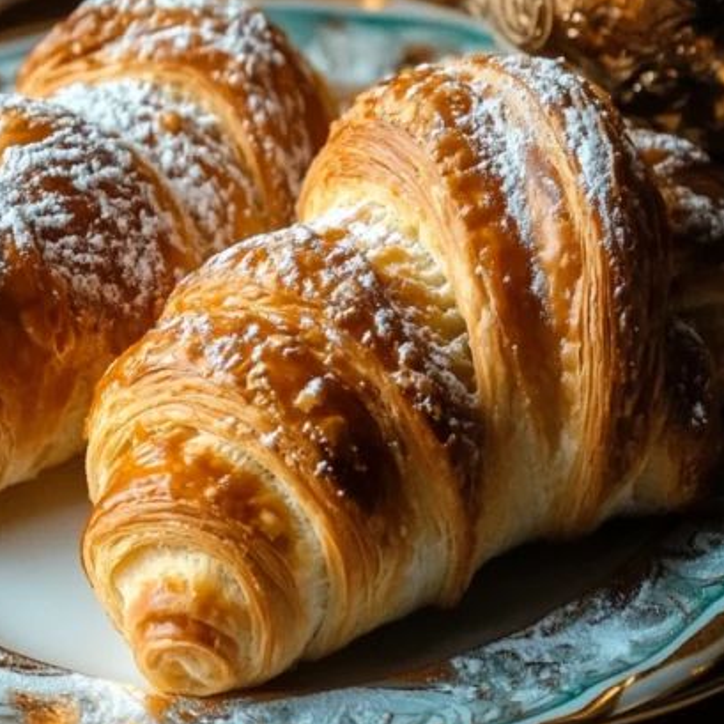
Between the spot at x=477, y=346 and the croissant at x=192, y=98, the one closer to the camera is the spot at x=477, y=346.
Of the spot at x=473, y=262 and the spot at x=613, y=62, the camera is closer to the spot at x=473, y=262.
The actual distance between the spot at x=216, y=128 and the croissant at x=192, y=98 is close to 1.1 centimetres.
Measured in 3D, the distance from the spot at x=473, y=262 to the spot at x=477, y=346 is 1.6 centimetres.
